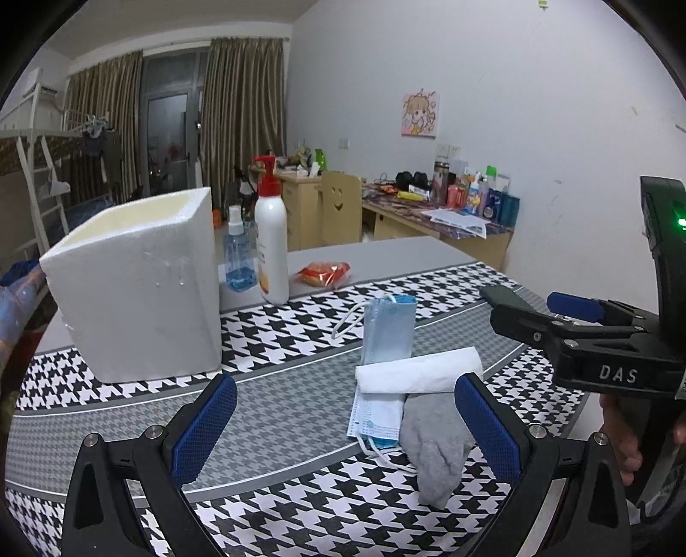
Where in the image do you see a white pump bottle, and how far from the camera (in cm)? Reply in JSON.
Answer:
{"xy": [271, 240], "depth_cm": 31.0}

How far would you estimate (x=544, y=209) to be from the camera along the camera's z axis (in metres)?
0.86

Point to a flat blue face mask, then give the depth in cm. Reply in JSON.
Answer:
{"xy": [377, 417], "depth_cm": 19.9}

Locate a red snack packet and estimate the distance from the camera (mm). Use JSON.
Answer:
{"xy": [324, 274], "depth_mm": 403}

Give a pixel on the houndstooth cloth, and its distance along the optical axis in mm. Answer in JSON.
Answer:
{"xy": [274, 411], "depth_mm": 217}

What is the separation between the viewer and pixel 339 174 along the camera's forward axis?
3.667ft

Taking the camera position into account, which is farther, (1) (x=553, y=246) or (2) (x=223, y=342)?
(1) (x=553, y=246)

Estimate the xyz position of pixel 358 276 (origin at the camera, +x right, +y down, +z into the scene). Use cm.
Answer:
(2.2, -3.8, 44.8)

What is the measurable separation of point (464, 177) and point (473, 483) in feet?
4.31

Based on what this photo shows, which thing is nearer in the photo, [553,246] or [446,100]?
[553,246]

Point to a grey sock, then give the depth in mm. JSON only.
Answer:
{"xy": [434, 448], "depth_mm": 157}

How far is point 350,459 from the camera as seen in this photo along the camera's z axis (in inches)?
7.19

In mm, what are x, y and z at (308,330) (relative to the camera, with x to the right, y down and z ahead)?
(-45, 39, 320)

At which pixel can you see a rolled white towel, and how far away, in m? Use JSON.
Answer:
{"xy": [422, 371], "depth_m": 0.213}

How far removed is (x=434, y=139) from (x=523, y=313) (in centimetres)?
152.4

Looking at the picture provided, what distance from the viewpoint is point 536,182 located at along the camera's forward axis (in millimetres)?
852

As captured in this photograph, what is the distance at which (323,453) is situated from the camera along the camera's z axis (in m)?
0.18

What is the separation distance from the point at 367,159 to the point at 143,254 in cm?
200.2

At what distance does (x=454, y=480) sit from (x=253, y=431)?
16.7cm

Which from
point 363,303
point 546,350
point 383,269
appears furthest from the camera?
point 383,269

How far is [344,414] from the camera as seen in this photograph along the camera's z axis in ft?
0.72

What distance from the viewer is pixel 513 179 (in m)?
0.94

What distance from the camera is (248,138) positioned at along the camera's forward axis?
2937 millimetres
